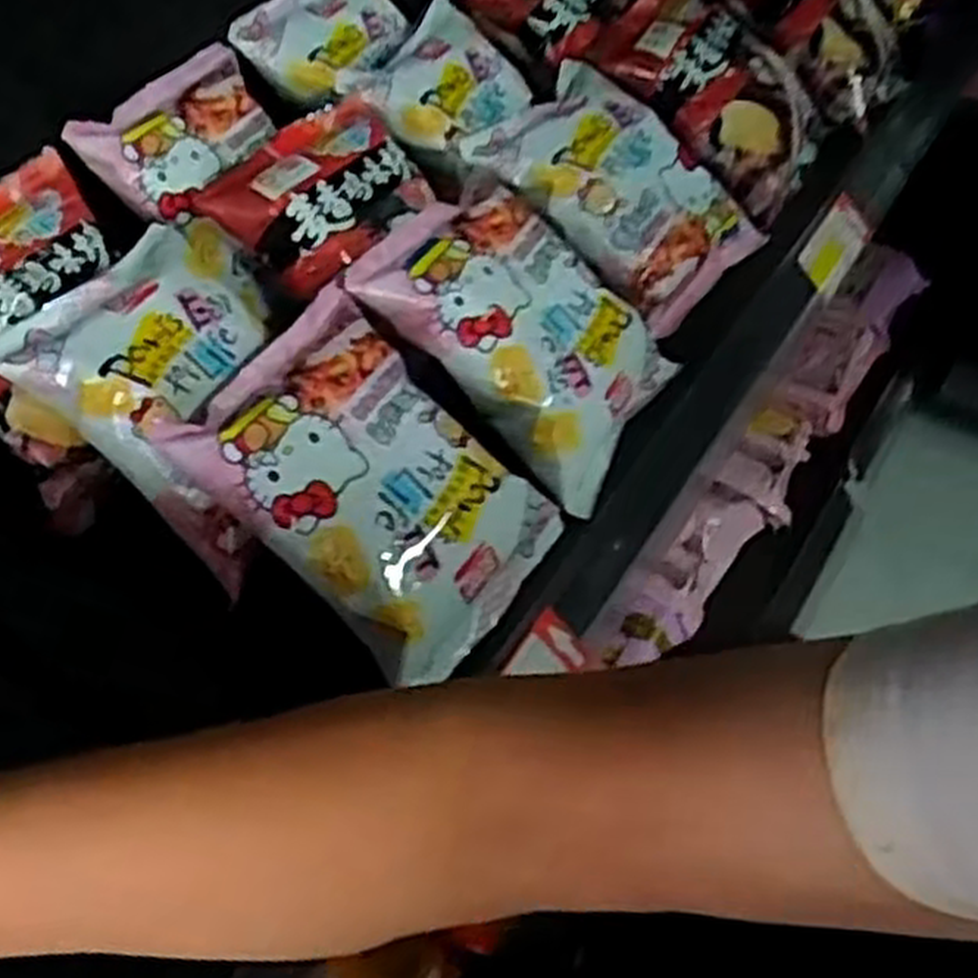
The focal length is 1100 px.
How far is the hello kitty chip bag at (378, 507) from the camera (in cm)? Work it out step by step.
Opposite edges: (247, 363), (500, 619)
Real span: about 17.1 cm
Apparent span = sqrt((500 - 247)^2 + (619 - 363)^2) = 360 px
Distance from the camera = focal length * real span / apparent span = 1100 * 17.1 / 360 = 52.2 cm
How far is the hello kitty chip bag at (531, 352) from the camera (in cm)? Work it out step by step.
Opposite edges: (349, 266), (591, 514)
Real span: about 19.0 cm
Apparent span = sqrt((591 - 349)^2 + (514 - 266)^2) = 347 px
Distance from the camera = focal length * real span / apparent span = 1100 * 19.0 / 347 = 60.2 cm
